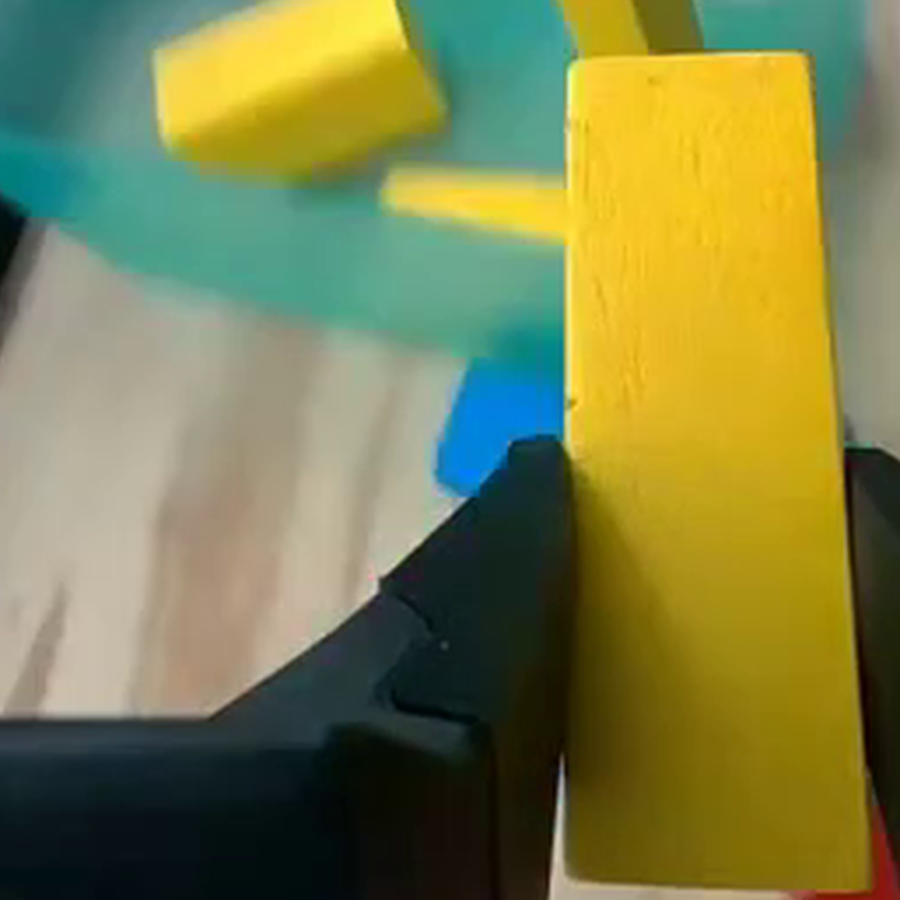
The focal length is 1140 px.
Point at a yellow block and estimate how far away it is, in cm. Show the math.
Pixel: (292, 82)
Edge pixels: (165, 146), (411, 37)
Size in the image = √((411 - 165)² + (146 - 37)²) = 269 px
Physical size ≈ 6.2 cm
Distance = focal length · physical size / size in the image = 1140 · 6.2 / 269 = 26.3 cm
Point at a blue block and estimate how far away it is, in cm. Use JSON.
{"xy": [509, 404], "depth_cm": 21.7}
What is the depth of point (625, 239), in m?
0.107
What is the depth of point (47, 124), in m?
0.286
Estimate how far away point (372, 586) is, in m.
0.222
